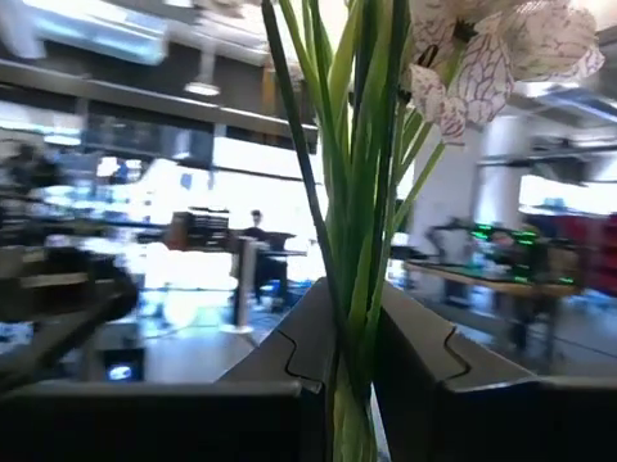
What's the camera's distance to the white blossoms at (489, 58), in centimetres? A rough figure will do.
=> ~9 centimetres.
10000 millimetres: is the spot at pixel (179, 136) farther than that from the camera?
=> No.
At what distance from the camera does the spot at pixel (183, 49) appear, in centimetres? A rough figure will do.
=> ~445 centimetres.
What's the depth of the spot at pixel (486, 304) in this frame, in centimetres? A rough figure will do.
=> ~330 centimetres.
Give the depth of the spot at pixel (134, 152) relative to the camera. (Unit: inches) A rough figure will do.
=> ~170 inches.
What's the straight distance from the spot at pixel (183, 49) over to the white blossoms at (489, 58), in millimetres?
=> ~4946 millimetres.
